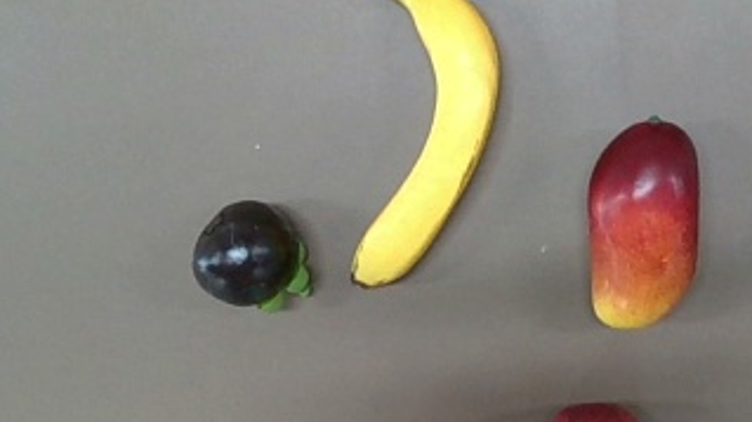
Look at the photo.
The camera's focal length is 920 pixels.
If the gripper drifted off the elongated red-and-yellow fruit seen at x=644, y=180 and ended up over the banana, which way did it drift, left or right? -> Left.
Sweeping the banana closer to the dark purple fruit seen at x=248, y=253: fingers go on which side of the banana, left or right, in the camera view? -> Right.
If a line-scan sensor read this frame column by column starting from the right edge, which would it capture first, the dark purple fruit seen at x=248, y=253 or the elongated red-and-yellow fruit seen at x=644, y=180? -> The elongated red-and-yellow fruit.
